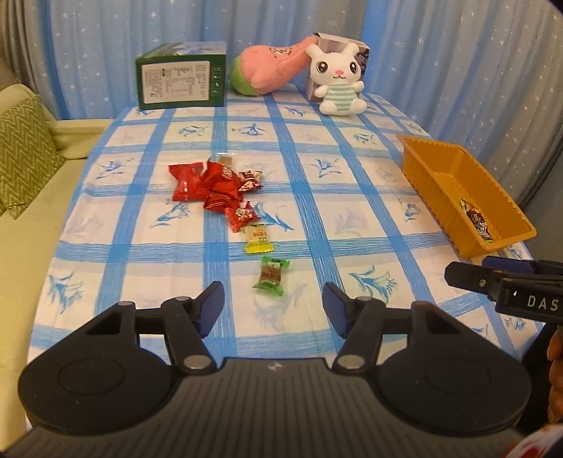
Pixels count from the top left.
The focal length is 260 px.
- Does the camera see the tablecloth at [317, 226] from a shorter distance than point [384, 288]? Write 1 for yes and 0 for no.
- 0
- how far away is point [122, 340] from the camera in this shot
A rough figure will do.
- Roughly 6 cm
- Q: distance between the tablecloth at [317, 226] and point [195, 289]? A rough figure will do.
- Roughly 17 cm
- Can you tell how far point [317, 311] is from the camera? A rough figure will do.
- Roughly 25 cm
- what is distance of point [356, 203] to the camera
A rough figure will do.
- Roughly 38 cm
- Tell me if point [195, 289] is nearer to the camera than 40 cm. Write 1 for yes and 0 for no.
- 1
